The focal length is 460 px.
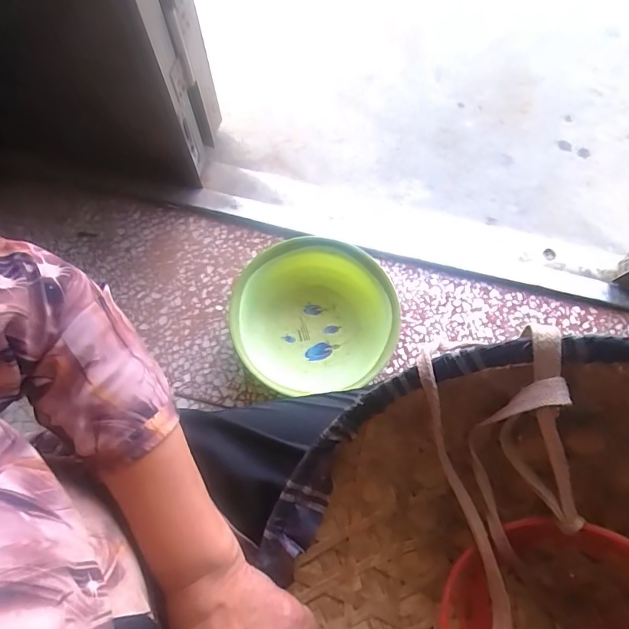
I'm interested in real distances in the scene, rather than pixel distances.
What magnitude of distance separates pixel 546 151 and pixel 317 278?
62.2 cm

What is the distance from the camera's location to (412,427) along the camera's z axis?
0.34m

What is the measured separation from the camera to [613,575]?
0.37 m

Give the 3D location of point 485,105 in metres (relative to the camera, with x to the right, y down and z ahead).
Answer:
(0.399, -0.488, 1.074)

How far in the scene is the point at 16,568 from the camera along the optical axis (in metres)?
0.21

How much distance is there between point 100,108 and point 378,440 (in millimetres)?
830

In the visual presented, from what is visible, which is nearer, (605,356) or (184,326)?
(605,356)

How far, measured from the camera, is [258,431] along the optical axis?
382 millimetres

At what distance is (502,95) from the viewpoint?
3.518 feet

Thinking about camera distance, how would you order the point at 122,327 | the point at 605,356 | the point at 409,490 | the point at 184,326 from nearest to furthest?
the point at 605,356 → the point at 122,327 → the point at 409,490 → the point at 184,326

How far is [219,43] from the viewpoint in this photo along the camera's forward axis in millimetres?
704

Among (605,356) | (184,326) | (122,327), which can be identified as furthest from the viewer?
(184,326)

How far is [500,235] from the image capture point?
0.96 metres

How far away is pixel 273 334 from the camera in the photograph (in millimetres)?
826

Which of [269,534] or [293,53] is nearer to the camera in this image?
[269,534]

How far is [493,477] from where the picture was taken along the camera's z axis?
37.0 cm

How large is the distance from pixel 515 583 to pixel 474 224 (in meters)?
0.73

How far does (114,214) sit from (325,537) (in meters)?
0.72

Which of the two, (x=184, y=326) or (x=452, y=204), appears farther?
(x=452, y=204)

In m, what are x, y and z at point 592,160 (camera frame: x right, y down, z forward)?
(0.621, -0.344, 1.028)

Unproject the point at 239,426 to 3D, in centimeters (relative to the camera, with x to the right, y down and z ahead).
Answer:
(-6.2, 9.4, 38.4)

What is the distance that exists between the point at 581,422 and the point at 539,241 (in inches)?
28.81

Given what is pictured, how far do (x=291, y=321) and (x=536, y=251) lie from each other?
1.700 feet
